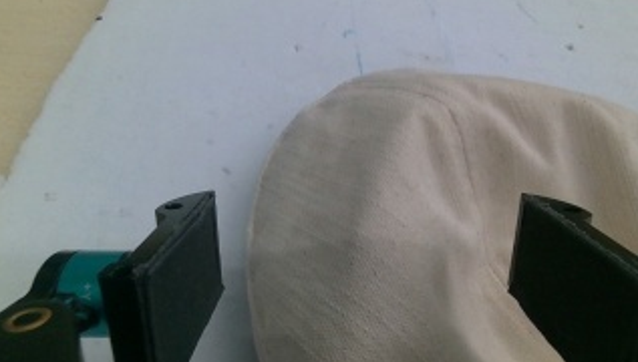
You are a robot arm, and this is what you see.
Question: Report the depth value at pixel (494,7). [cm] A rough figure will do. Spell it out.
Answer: thirty centimetres

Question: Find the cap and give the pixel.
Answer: (421,260)

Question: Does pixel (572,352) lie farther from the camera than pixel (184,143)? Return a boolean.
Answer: false

